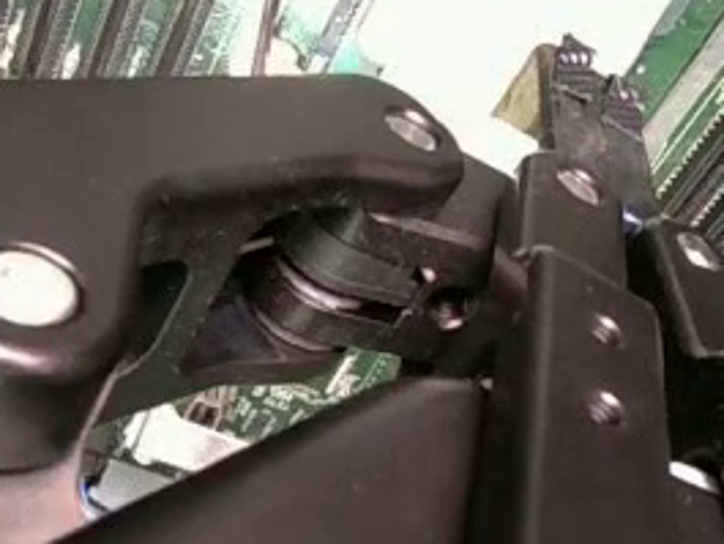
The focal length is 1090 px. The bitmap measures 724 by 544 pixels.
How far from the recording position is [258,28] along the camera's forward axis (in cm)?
18.8

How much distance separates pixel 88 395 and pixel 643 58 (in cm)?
13.5

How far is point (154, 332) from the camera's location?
4.15 inches

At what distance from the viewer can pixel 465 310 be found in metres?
0.124

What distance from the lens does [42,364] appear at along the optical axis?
0.235ft

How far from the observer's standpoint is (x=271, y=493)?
74mm

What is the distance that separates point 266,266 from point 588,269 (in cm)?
3.4

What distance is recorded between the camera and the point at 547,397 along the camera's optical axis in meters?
0.085

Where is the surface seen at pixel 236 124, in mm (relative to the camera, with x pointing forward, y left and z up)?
(105, 11, 14)

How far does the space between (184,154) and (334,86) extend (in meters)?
0.028

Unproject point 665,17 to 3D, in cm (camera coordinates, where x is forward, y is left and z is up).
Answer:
(17.8, -5.0, 4.2)

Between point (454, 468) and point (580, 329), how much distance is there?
0.021 metres

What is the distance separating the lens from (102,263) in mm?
80

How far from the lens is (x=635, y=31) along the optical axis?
0.177 meters

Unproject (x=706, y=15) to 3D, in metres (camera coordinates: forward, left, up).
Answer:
(0.179, -0.058, 0.043)

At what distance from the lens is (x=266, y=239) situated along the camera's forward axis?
11.7cm

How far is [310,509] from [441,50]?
122 millimetres
